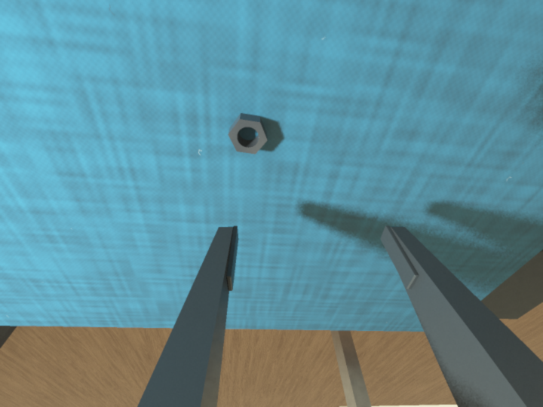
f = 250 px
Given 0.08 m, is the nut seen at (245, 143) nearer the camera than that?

No.

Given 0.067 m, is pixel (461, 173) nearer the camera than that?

No.

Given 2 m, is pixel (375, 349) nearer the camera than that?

No.

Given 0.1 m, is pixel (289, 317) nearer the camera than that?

No.

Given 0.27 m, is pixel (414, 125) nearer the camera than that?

Yes.

